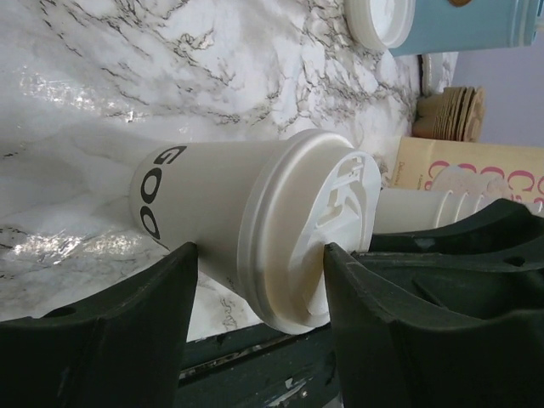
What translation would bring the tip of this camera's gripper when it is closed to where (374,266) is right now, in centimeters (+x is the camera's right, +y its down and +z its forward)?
(5.4, 0.9, 0.9)

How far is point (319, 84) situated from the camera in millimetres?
326

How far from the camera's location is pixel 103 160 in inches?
6.91

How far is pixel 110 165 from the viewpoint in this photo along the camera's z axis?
0.587 ft

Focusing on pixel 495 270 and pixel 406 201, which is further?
pixel 406 201

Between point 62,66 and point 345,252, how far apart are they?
15.2cm

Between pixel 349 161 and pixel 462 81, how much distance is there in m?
0.832

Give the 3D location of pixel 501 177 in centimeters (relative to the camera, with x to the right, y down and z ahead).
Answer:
(31.9, -4.3, 46.4)

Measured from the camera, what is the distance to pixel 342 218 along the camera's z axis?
144 mm

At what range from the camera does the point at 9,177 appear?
0.145 m

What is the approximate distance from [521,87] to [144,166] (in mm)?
852

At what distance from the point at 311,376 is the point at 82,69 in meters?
0.428

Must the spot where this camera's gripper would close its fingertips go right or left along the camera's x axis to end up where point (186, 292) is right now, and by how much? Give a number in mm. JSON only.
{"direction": "left", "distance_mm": 27}

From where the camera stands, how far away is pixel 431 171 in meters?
0.514

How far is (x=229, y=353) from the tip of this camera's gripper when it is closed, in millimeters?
196

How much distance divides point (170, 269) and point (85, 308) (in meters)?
0.033

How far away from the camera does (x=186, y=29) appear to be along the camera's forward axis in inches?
7.84

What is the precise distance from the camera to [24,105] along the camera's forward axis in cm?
14.4

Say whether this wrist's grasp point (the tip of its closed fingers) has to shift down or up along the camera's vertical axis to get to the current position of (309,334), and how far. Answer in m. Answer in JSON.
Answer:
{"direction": "down", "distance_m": 0.143}

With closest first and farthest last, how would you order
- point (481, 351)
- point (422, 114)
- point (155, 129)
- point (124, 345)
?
point (481, 351) → point (124, 345) → point (155, 129) → point (422, 114)

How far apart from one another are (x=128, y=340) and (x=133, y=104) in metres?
0.145

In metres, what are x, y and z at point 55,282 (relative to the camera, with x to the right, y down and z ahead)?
(-0.111, 0.038, 0.168)

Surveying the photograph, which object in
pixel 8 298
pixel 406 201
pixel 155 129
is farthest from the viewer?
pixel 406 201

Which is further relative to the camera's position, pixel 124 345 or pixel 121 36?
pixel 121 36

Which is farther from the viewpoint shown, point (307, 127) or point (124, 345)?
point (307, 127)

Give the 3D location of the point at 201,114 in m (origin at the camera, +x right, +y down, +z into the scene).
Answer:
(-0.048, -0.062, 0.220)

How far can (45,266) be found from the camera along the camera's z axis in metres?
0.163
